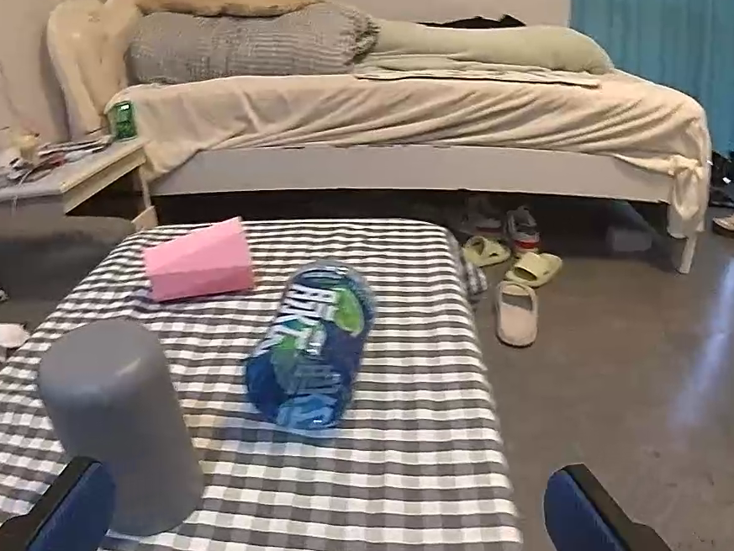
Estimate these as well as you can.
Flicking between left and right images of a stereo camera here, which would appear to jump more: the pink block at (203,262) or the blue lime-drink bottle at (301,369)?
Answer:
the blue lime-drink bottle
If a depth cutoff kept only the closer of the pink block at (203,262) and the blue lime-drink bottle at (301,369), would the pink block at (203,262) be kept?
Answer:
no
